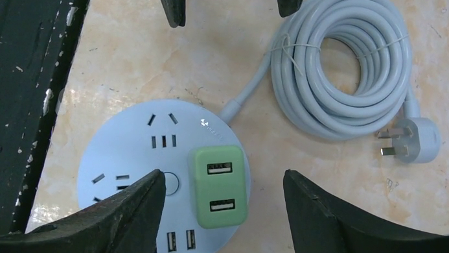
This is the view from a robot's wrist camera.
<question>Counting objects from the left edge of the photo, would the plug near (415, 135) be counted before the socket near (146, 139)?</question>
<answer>No.</answer>
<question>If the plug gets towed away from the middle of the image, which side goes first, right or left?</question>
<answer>Right.</answer>
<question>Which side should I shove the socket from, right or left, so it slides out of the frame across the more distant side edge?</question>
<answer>Left.</answer>
